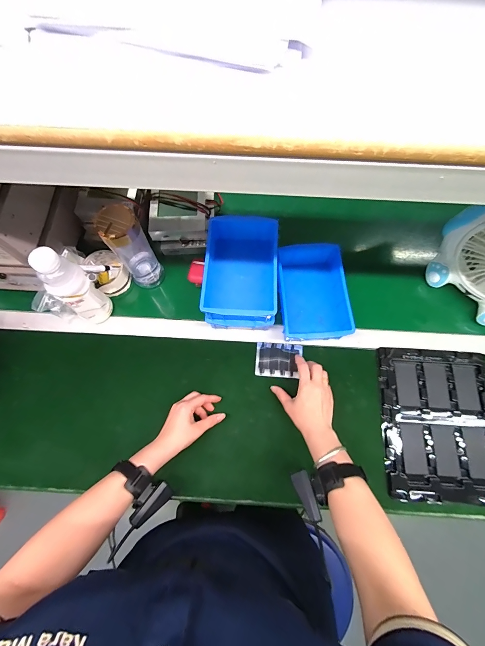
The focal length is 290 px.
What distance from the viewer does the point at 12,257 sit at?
0.519 m

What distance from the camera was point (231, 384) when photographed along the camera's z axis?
1.941 ft

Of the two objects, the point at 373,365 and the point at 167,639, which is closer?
the point at 167,639

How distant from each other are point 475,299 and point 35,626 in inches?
31.81

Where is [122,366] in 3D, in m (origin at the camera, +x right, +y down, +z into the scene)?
(-0.251, 0.092, 0.609)

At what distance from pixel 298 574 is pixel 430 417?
39.0 cm

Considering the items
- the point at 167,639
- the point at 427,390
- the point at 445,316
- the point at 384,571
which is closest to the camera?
the point at 167,639

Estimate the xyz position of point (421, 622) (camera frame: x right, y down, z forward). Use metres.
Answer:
(0.153, 0.256, 0.249)

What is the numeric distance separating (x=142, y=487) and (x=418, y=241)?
0.808 meters

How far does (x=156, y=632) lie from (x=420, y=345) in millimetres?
630

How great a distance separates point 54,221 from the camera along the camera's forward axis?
1.922 feet

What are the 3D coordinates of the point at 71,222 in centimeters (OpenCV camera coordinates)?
(-37.2, -21.9, 63.1)

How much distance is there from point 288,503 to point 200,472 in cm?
16.7

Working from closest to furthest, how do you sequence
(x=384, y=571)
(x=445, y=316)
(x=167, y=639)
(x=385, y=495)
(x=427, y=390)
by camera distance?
1. (x=167, y=639)
2. (x=384, y=571)
3. (x=385, y=495)
4. (x=427, y=390)
5. (x=445, y=316)

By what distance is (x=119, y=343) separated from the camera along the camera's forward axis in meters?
0.627

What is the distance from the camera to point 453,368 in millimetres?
610

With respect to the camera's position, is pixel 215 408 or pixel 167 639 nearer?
pixel 167 639

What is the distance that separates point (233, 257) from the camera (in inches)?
24.42

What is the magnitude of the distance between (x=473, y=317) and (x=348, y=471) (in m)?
0.501

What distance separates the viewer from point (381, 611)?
29.2cm

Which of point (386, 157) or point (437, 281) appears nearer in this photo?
point (386, 157)

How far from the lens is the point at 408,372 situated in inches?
23.71

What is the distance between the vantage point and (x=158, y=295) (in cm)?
74.0
